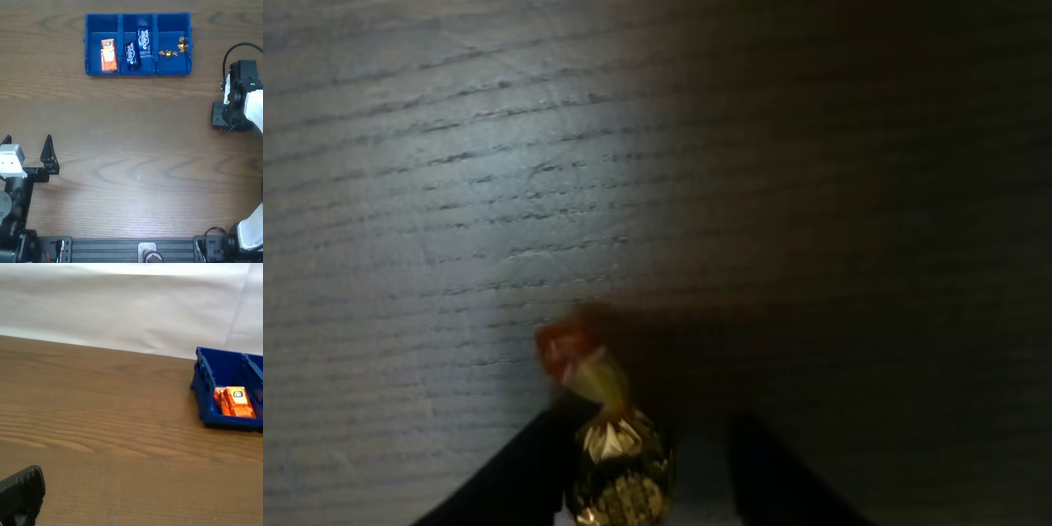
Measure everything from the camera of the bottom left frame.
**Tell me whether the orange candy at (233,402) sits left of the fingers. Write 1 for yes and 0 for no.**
0

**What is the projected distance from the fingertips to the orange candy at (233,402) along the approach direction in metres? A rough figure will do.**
0.29 meters

